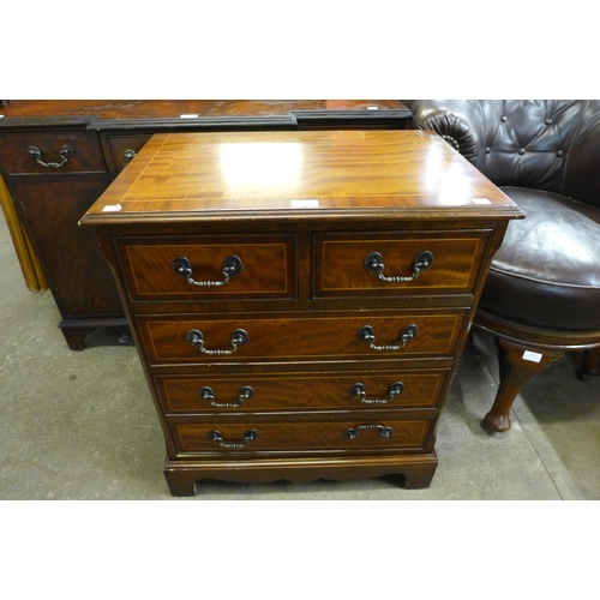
Would a ruler show the dark wood cabinet at x=301, y=297 as wider than 30 centimeters?
Yes.
So which is larger, the dark wooden tabletop at x=298, y=177 or else the short drawer front at x=299, y=336? Answer in a sentence.
The bigger of the two, the dark wooden tabletop at x=298, y=177 or the short drawer front at x=299, y=336, is the dark wooden tabletop.
